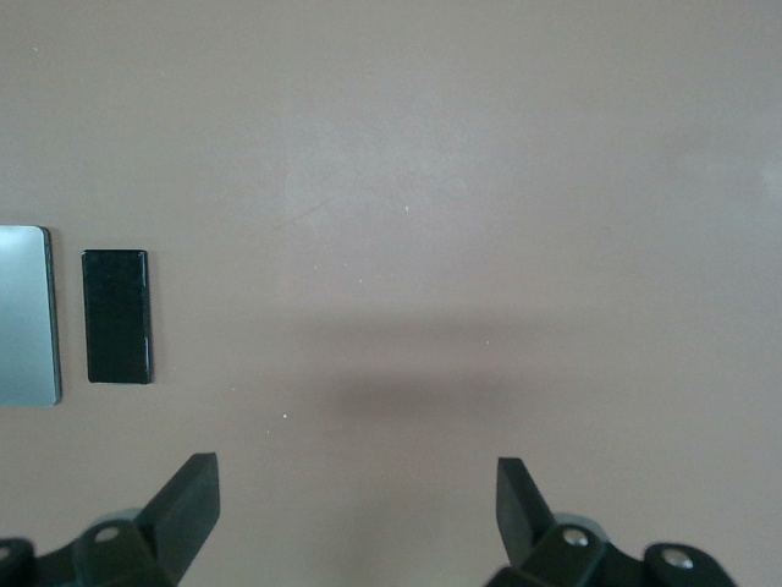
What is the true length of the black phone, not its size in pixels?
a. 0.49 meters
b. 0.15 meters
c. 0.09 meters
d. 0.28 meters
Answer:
b.
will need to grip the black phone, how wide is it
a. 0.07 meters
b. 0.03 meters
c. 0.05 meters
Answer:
a.
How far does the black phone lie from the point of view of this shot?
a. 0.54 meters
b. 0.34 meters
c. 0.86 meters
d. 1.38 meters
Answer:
a.
